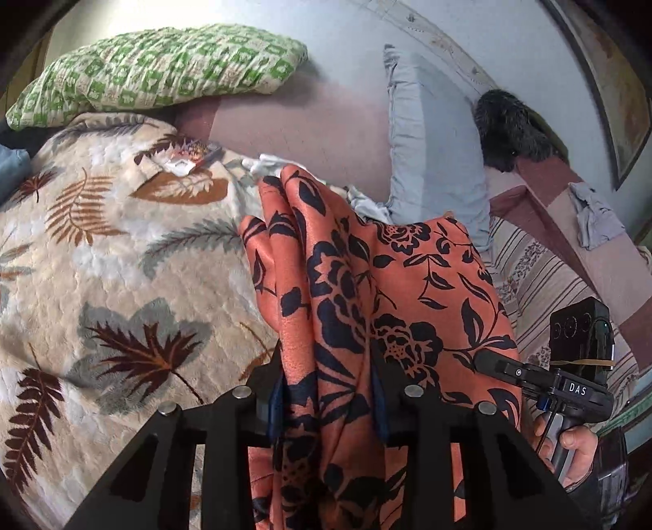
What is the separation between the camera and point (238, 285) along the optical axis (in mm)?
299

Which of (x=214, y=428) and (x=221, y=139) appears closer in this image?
(x=214, y=428)

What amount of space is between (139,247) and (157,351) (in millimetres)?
138

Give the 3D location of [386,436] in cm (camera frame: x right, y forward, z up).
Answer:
(1.8, 6.4, -4.7)

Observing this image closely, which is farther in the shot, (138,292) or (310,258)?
(138,292)

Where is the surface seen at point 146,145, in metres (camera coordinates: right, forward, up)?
(-0.342, 0.335, 0.259)

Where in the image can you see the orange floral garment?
[367, 285]

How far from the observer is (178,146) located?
0.370m

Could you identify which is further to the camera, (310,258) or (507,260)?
(507,260)

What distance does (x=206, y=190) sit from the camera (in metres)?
0.362

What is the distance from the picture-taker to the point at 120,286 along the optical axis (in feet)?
0.692

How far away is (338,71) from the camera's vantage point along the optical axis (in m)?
0.582

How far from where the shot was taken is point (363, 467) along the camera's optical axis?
0.235ft

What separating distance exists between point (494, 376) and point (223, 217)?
38.6 centimetres

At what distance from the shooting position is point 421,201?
0.484 meters

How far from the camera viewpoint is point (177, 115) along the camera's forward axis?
384 mm

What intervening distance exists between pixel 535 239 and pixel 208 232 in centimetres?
86.7

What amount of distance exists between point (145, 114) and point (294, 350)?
580 millimetres

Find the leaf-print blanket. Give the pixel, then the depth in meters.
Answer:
(122, 261), 0.226 meters
